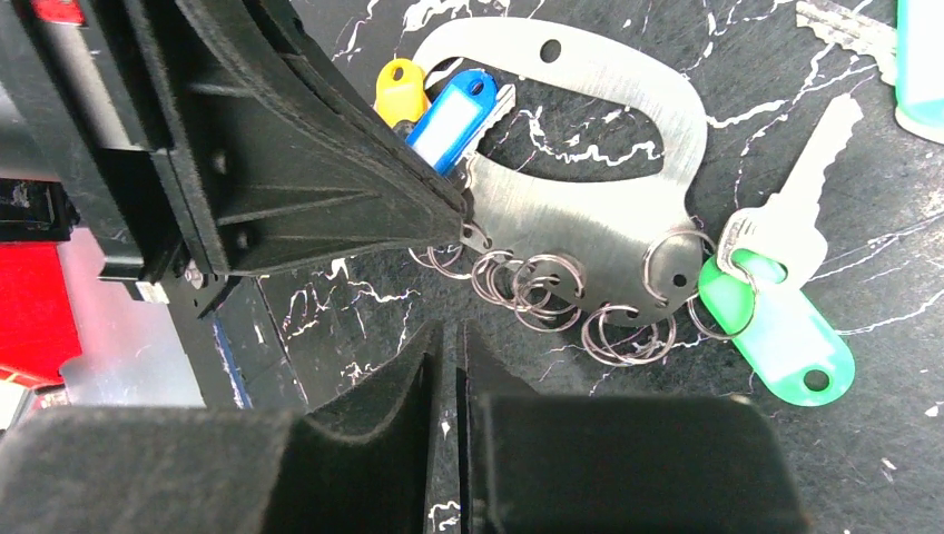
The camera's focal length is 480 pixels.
If objects in the photo were listed from top to bottom, which of the green key located at (797, 355) or the yellow key located at (401, 105) would come earlier?
Options: the green key | the yellow key
the yellow key
If the image were rotated 180 degrees, which side of the yellow key located at (401, 105) would the green key located at (797, 355) be on, right or left?
Options: right | left
left
If this photo were converted to a disparity image with closer points shown lighter, which would be lighter, the yellow key located at (401, 105) or the green key located at (797, 355)?
Options: the green key | the yellow key
the green key
Starting at the camera, which would the arm touch after the longer straight move, the yellow key located at (401, 105) or the green key located at (797, 355)?
Options: the green key | the yellow key
the yellow key
Is a rightward move in the image the correct choice for getting from the green key located at (797, 355) to the yellow key located at (401, 105)?
Options: no | yes
no
